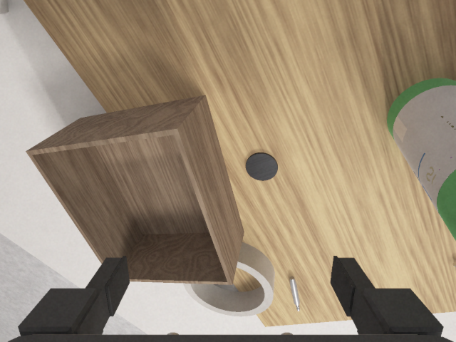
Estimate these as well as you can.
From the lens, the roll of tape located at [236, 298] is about 0.31 meters away.
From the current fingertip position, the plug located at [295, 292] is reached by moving 0.07 meters right, 0.12 meters down and 0.12 meters forward.
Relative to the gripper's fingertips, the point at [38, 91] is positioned 0.16 meters left, 0.08 meters up and 0.13 meters forward.
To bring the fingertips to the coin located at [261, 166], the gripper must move 0.03 meters right, 0.02 meters up and 0.10 meters forward.
